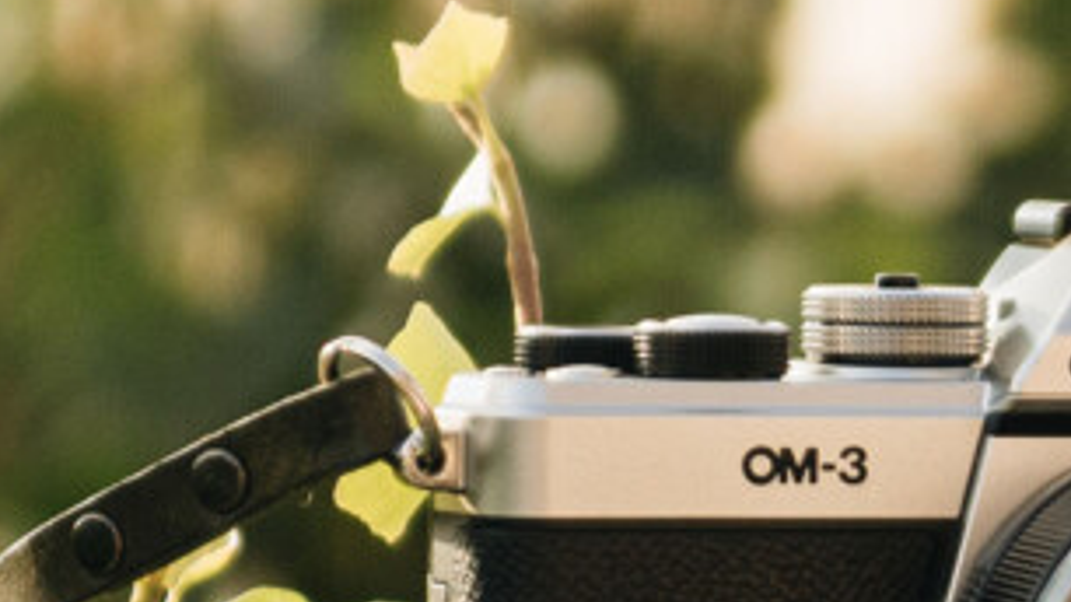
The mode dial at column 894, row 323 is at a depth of 18 in.
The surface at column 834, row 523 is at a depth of 18 in.
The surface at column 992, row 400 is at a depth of 18 in.
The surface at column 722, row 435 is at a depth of 18 in.
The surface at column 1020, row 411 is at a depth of 18 in.
